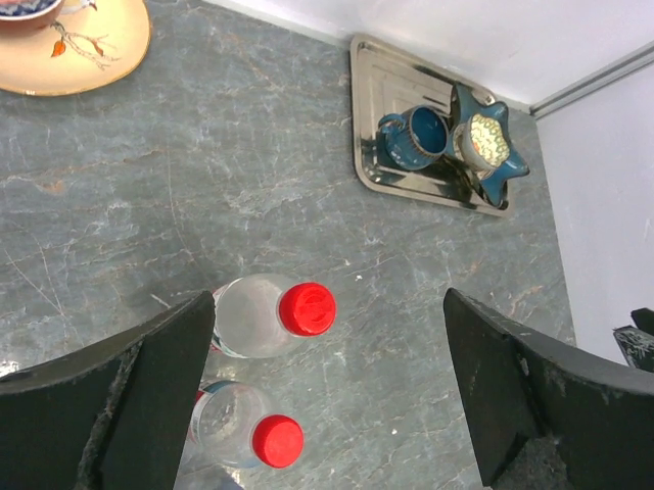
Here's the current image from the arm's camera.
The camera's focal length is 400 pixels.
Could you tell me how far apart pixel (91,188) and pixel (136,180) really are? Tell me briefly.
0.042 m or so.
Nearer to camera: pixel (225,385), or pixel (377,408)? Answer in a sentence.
The nearer one is pixel (225,385).
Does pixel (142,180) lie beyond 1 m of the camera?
No.
